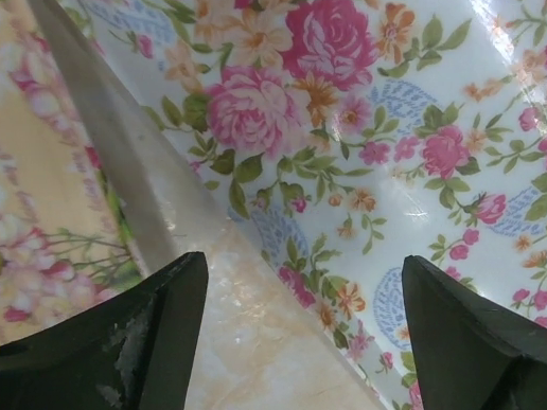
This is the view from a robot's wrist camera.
Prompt: Distance between point 445,243 and point 208,157 please
Measure in centimeters.
Response: 9.5

Prompt: I'm wondering how far point 29,351 is from point 64,354. Measure in centimeters.
Response: 0.6

Prompt: Along the viewing direction, how far away is point 445,243 (centimeters)?
Response: 17.2

Prompt: Depth reading at point 29,351 (centimeters)?
Response: 7.2

